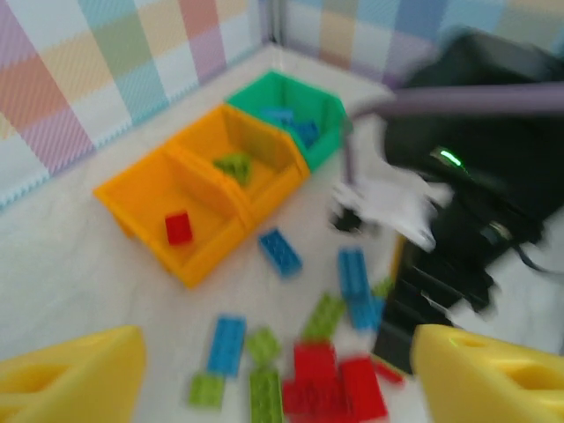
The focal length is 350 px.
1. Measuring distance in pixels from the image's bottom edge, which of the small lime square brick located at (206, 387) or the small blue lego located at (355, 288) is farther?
The small blue lego.
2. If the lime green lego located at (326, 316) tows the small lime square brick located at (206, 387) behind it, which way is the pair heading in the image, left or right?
Right.
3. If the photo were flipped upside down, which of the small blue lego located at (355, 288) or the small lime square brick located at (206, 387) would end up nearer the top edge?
The small lime square brick.
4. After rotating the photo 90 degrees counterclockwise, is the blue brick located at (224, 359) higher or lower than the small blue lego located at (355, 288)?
Lower.
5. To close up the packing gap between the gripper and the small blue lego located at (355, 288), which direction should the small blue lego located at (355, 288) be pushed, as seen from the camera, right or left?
Left.
